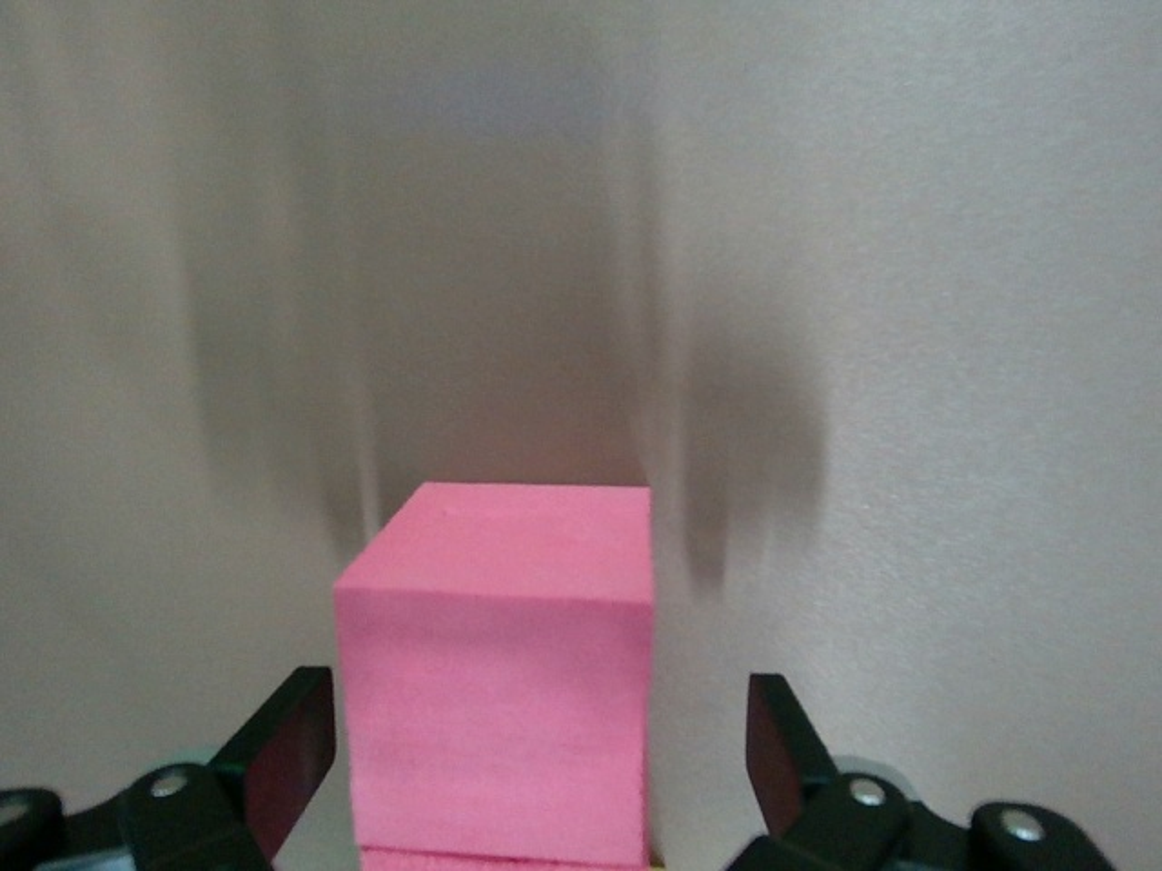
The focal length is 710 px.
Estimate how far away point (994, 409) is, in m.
0.157
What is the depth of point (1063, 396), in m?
0.153
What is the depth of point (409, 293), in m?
0.175
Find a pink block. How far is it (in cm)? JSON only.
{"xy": [494, 612], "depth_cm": 12.4}
